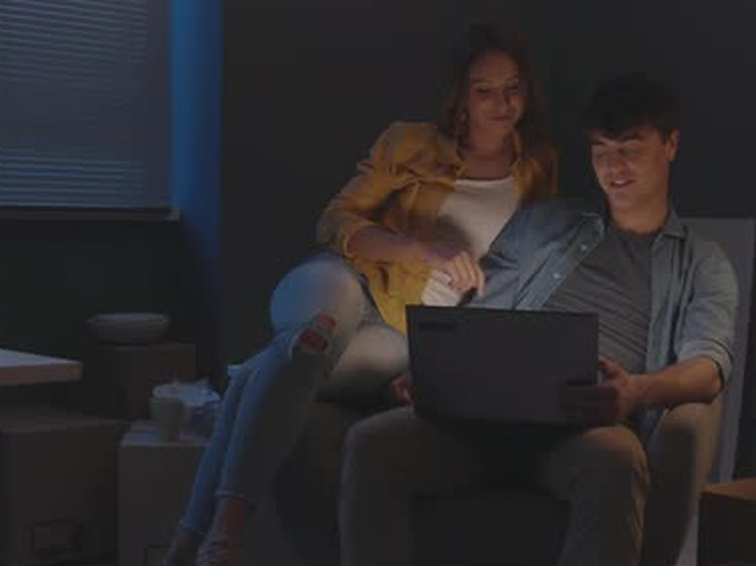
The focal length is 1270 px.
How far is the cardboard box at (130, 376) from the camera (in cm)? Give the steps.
Edges: (81, 381), (197, 377)
True size ≈ 32.1 cm
Size in the image = √((197 - 81)² + (381 - 377)²) = 116 px
Distance from the camera = focal length · true size / size in the image = 1270 · 32.1 / 116 = 351.4 cm
